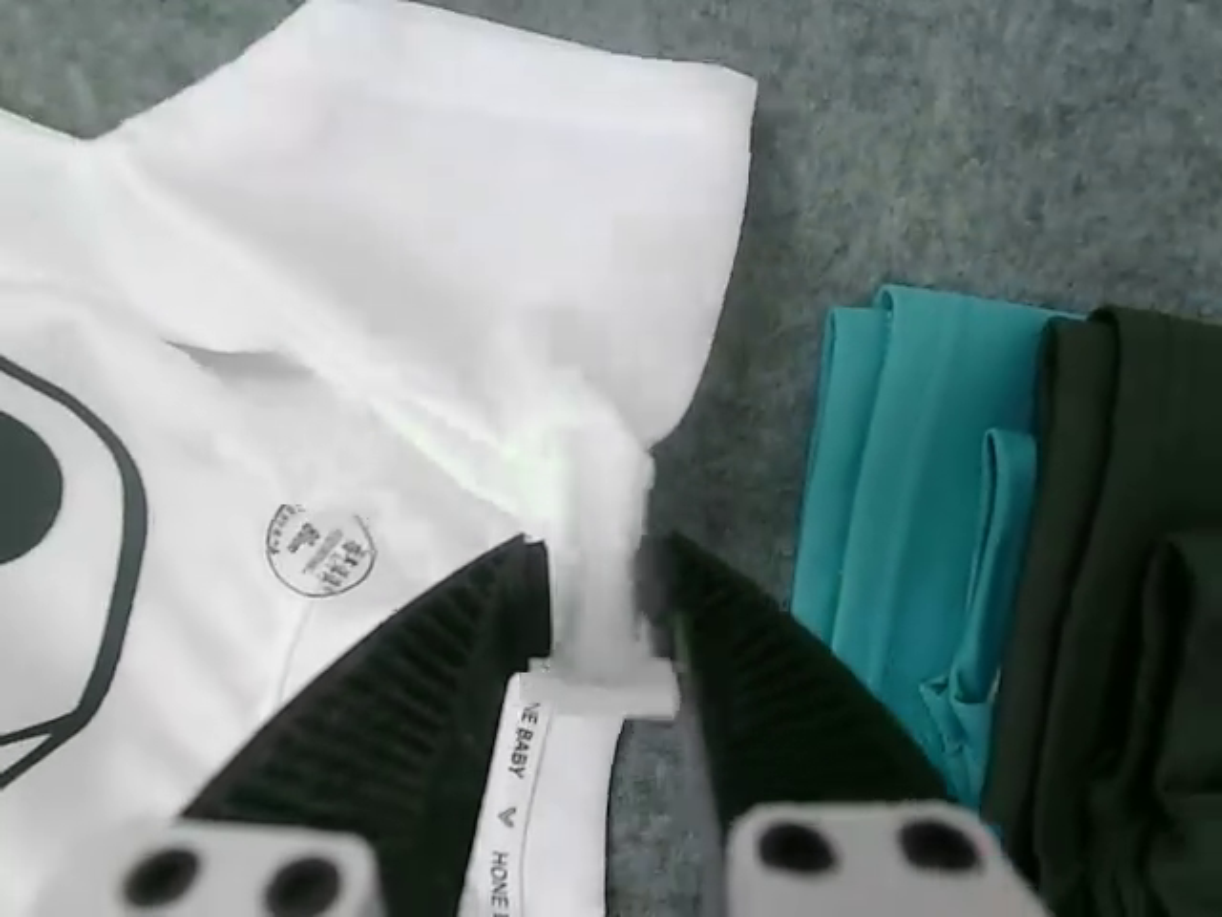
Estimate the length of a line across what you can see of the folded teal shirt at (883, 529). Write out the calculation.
Real span ~ 4.6 cm
Edges: (801, 511), (1021, 559)
Apparent span = sqrt((1021 - 801)**2 + (559 - 511)**2) = 225 px
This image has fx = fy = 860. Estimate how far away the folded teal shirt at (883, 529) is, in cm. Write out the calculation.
Depth = focal length * real span / apparent span = 860 * 4.6 / 225 = 17.6 cm
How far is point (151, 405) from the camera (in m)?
0.178
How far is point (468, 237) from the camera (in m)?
0.172
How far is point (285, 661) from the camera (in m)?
0.185
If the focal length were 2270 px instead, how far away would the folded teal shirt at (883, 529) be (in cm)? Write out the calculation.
Depth = focal length * real span / apparent span = 2270 * 4.6 / 225 = 46.4 cm
